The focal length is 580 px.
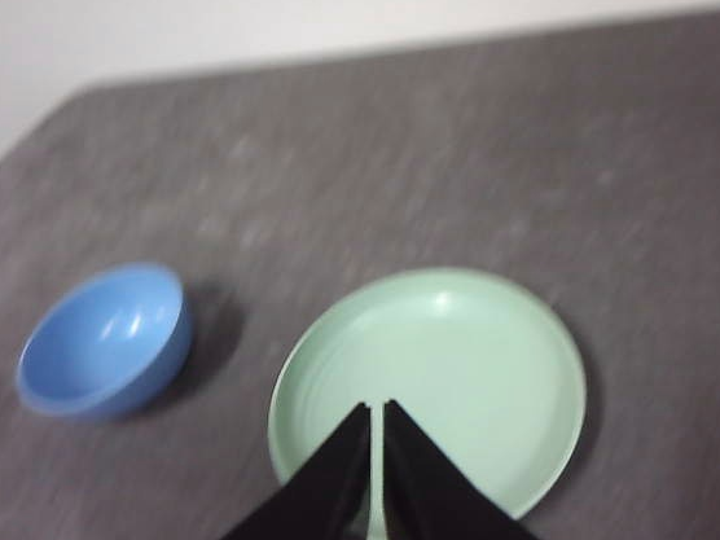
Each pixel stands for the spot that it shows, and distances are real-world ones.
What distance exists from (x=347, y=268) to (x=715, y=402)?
0.919 ft

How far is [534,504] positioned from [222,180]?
474 mm

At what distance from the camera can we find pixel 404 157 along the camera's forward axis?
1.889 feet

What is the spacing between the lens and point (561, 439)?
32.3cm

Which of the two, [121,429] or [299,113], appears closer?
[121,429]

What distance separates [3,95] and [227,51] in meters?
0.47

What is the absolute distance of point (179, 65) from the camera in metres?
0.86

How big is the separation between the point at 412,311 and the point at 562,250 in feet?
0.41

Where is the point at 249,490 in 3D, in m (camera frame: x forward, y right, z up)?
(0.382, -0.072, -0.144)

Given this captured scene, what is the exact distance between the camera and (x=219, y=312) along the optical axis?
0.51m

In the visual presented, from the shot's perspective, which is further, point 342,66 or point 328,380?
point 342,66

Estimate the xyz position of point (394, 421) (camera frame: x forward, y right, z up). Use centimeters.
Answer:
(10.9, 0.6, -2.9)

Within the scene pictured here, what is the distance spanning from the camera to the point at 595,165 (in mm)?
492

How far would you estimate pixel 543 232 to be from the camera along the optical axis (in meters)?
0.46

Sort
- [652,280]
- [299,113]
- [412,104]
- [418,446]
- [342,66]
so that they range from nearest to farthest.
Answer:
[418,446]
[652,280]
[412,104]
[299,113]
[342,66]

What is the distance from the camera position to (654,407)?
340 millimetres

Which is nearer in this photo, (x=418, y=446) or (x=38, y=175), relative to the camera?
(x=418, y=446)

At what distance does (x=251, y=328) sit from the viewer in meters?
0.48

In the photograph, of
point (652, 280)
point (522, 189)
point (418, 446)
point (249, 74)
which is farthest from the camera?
point (249, 74)

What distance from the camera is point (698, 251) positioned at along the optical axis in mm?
404

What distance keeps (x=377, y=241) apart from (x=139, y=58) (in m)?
0.58

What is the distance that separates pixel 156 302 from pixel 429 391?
25.2 centimetres

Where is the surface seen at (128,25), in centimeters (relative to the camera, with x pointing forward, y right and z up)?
(83.8, -32.4, 34.3)
